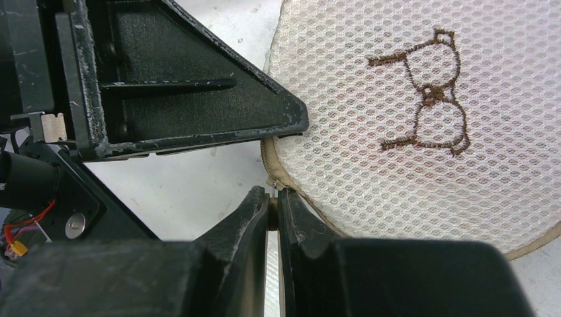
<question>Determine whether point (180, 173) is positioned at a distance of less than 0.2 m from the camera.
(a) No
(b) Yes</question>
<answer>a</answer>
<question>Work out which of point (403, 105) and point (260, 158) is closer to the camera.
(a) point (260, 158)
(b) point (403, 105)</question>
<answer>b</answer>
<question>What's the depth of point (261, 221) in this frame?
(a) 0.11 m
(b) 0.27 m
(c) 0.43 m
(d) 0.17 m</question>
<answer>a</answer>
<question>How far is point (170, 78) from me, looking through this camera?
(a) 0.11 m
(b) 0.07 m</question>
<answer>a</answer>
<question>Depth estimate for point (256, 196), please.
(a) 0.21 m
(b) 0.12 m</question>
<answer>b</answer>
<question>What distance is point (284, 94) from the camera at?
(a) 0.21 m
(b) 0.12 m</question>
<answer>b</answer>
